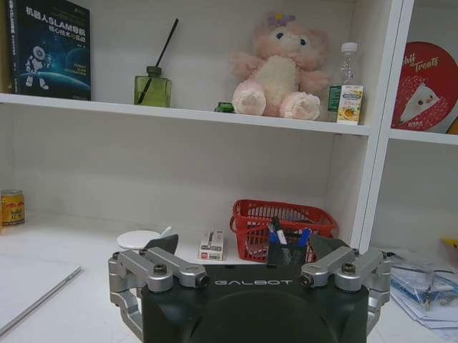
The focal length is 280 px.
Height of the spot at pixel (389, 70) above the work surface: 17 inches
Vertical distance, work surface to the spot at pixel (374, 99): 15 inches
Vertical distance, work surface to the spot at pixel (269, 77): 17 inches
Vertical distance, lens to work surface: 12 inches
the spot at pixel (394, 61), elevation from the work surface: 18 inches
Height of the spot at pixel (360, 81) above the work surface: 17 inches
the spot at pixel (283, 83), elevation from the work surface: 16 inches
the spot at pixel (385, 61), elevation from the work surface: 18 inches
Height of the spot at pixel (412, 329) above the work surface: 0 inches
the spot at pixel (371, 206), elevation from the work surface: 7 inches
